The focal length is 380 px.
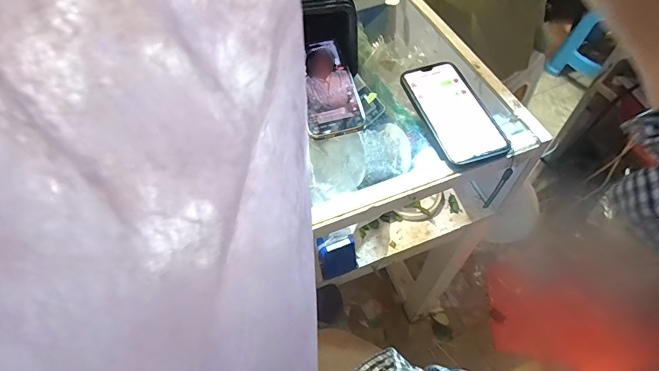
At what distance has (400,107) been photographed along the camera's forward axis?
1.824 ft

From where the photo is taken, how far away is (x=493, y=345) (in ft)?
3.424

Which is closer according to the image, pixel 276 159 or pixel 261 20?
pixel 261 20

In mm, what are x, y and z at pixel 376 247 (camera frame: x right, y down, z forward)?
(70, 92, 556)

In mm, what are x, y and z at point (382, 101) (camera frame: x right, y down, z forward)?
(81, -129, 577)

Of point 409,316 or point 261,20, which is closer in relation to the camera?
point 261,20

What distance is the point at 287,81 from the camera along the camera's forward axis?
10.4 cm

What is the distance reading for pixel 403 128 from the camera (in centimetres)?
54.8

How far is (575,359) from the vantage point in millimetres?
972

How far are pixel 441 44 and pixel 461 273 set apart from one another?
2.493ft

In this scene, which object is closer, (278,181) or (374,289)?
(278,181)

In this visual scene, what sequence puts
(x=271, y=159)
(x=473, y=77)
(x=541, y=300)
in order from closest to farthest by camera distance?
(x=271, y=159) → (x=473, y=77) → (x=541, y=300)

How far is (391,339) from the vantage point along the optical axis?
1035 millimetres

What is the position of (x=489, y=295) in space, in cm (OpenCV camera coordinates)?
(46.2, 31.8, 108.6)

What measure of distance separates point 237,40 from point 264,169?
0.040 m

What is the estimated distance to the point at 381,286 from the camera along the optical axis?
42.80 inches

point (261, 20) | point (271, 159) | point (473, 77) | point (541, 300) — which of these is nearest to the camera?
point (261, 20)

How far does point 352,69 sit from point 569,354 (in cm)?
97.2

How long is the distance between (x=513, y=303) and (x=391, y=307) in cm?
34.2

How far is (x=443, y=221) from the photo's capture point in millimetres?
570

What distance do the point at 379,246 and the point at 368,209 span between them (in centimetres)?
16.4

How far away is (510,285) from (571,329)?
0.173m

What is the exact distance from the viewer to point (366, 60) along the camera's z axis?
624mm
